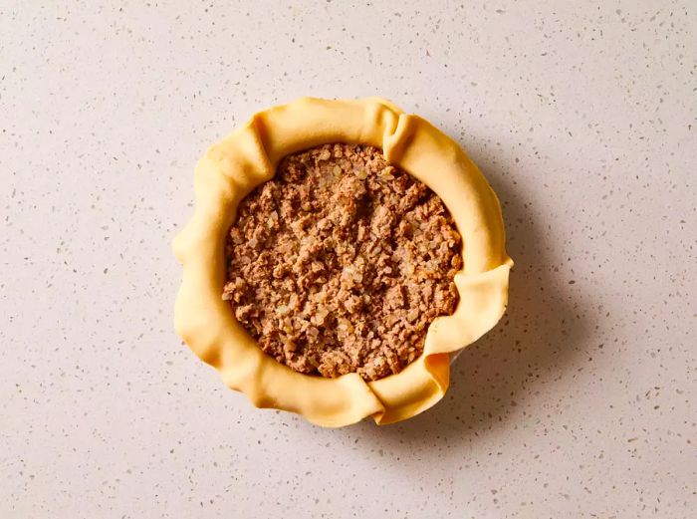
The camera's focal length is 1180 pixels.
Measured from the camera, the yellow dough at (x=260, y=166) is 0.868 meters away.
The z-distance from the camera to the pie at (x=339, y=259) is 0.892 meters.
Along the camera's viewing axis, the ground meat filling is 0.891 meters out.
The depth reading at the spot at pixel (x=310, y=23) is 0.948 meters.
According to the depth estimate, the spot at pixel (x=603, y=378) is 0.956 meters from the camera.
